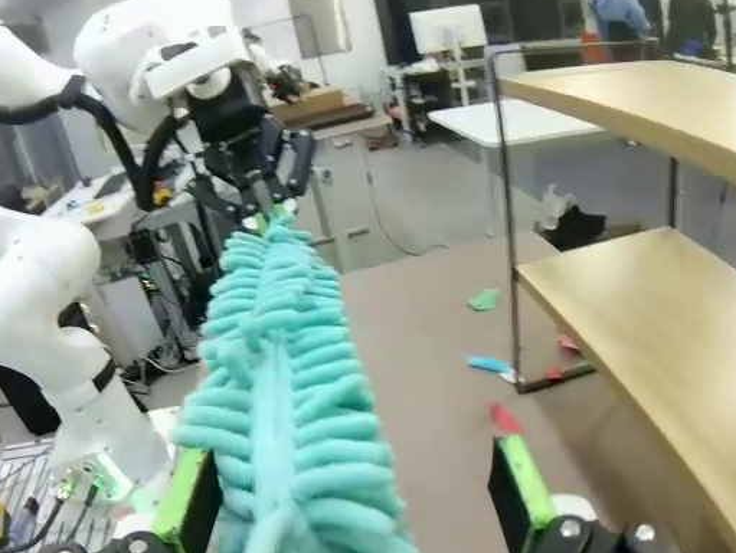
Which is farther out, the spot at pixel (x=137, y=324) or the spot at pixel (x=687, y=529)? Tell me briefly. That's the spot at pixel (x=137, y=324).
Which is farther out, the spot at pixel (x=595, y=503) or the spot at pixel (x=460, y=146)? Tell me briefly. That's the spot at pixel (x=460, y=146).
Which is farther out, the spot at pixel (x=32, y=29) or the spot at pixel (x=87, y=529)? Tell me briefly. That's the spot at pixel (x=32, y=29).
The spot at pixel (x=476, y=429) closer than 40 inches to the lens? yes
